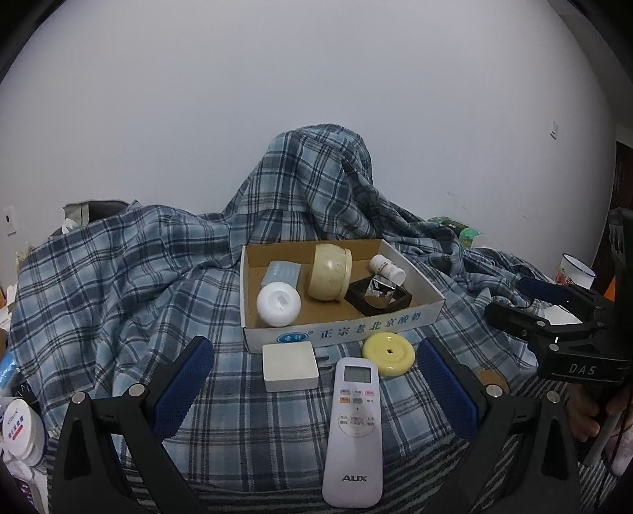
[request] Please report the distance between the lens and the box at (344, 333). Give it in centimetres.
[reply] 25
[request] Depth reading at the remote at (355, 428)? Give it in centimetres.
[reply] 15
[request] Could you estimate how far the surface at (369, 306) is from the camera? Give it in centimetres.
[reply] 30
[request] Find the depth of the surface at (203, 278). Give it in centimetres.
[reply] 31
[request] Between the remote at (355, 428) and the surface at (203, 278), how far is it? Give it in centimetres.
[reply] 26
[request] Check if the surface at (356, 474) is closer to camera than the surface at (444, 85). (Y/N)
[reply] Y.
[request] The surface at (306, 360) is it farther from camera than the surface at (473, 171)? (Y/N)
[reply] N.
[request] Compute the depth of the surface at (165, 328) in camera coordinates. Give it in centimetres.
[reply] 21
